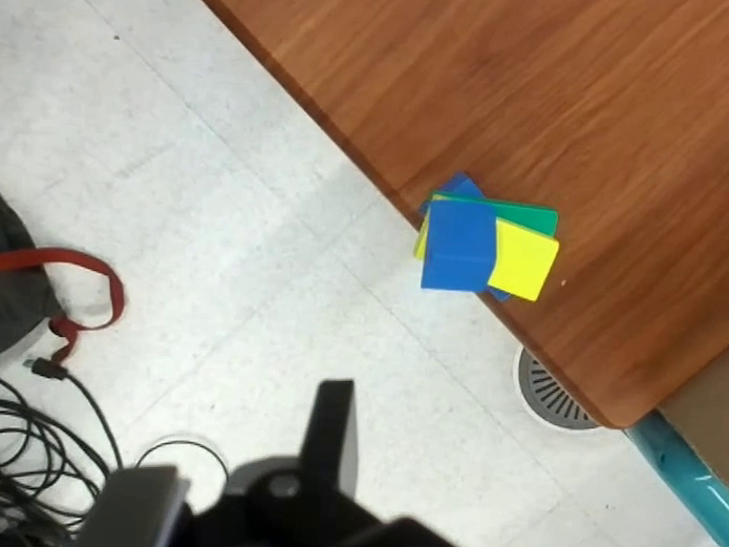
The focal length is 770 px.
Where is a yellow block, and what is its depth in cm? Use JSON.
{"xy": [526, 259], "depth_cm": 33.9}
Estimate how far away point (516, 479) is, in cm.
134.9
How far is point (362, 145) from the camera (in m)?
0.392
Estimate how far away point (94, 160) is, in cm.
109.9
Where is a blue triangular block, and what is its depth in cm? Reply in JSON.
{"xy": [459, 244], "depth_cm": 33.1}
